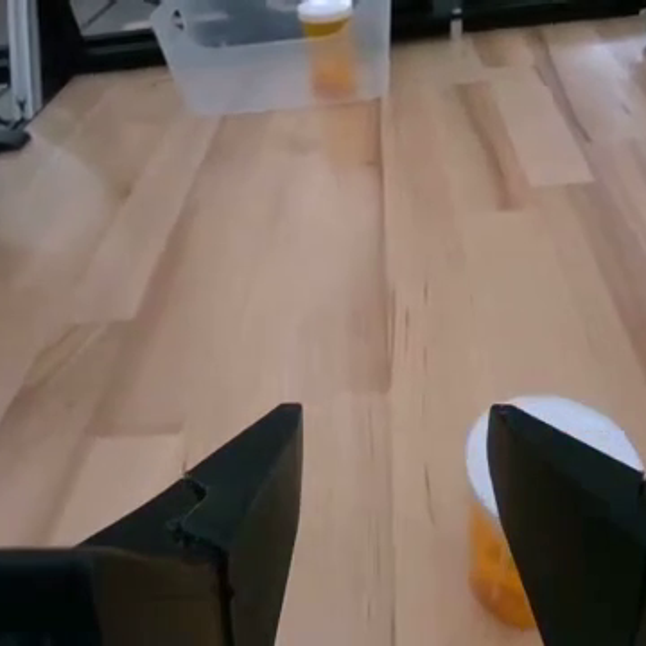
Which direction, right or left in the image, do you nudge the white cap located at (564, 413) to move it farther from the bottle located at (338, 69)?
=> Right.
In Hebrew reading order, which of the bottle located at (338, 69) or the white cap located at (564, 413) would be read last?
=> The bottle.
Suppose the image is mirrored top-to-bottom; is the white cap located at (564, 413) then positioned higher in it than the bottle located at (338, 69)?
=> Yes.
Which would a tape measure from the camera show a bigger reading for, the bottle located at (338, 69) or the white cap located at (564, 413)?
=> The bottle.
